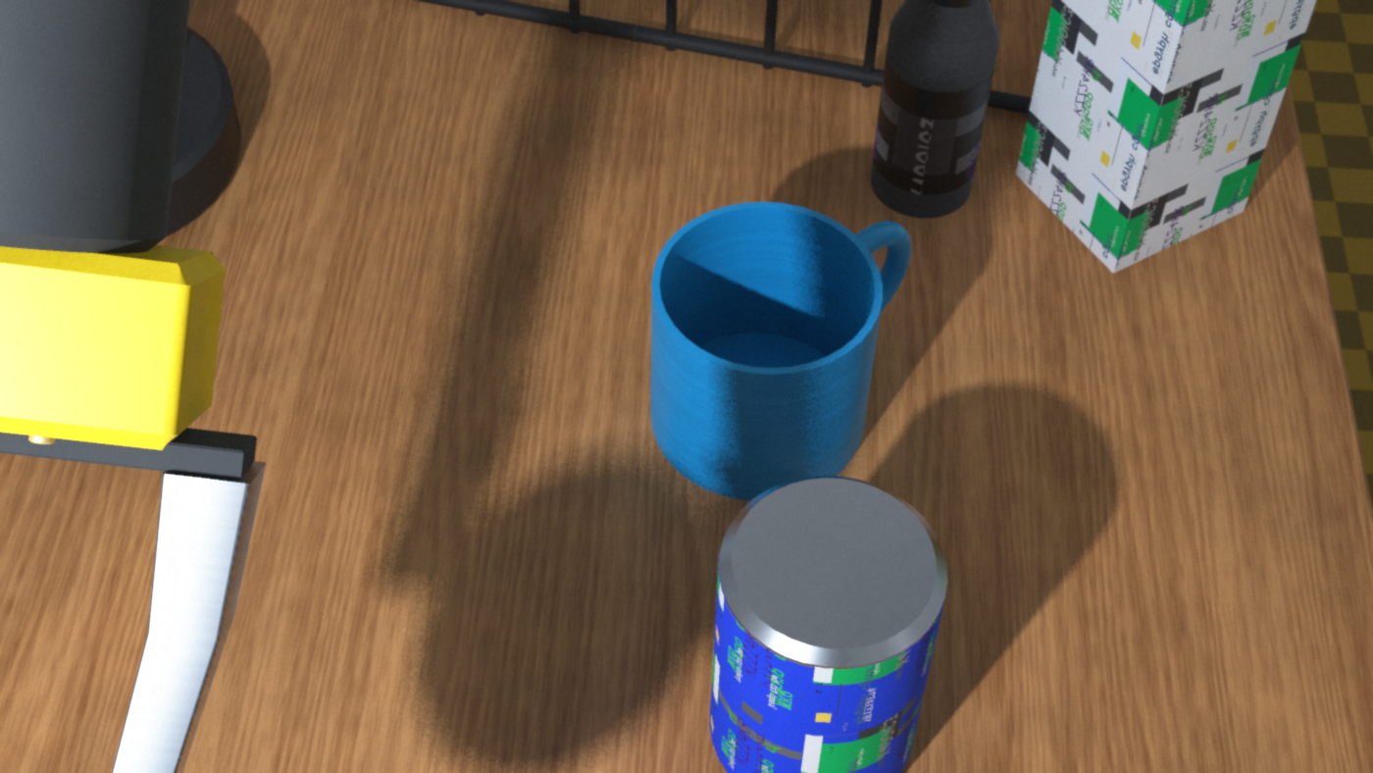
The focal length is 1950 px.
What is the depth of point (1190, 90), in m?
0.78
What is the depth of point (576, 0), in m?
0.93
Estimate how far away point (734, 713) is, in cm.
66.1
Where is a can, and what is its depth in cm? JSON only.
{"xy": [824, 629], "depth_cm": 61.1}
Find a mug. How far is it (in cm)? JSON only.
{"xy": [767, 317], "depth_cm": 81.8}
